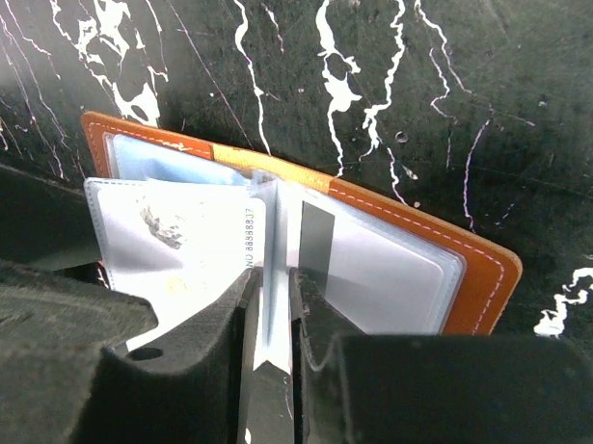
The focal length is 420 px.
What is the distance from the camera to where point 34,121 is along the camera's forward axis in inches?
8.91

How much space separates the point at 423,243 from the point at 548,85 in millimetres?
46

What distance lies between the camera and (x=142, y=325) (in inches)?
5.09

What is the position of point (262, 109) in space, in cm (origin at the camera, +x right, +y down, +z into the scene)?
(-1.1, -3.6, 13.3)

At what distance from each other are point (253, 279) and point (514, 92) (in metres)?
0.085

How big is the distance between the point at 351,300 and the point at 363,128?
5.3cm

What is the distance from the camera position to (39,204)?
5.62 inches

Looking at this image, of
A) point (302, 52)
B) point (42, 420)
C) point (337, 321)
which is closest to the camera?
point (42, 420)

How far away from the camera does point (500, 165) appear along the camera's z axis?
10.0 centimetres

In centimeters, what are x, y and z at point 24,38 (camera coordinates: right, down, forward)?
(-12.7, -8.6, 19.3)

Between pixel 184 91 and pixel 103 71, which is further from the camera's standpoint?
pixel 103 71

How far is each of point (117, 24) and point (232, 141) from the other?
6.3cm

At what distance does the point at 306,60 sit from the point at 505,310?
8.9cm

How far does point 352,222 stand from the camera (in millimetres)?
120

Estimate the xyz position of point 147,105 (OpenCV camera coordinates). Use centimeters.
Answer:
(-5.9, -4.6, 16.4)

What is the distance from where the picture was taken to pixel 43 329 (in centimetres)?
11.5

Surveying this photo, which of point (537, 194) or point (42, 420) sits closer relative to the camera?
point (42, 420)

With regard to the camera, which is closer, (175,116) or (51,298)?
(51,298)

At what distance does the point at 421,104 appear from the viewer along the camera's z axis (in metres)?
0.104

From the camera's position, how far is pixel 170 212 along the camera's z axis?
0.132 m

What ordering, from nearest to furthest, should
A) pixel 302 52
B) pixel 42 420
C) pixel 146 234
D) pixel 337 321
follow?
pixel 42 420
pixel 337 321
pixel 302 52
pixel 146 234

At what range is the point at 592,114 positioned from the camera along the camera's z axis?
0.278 ft
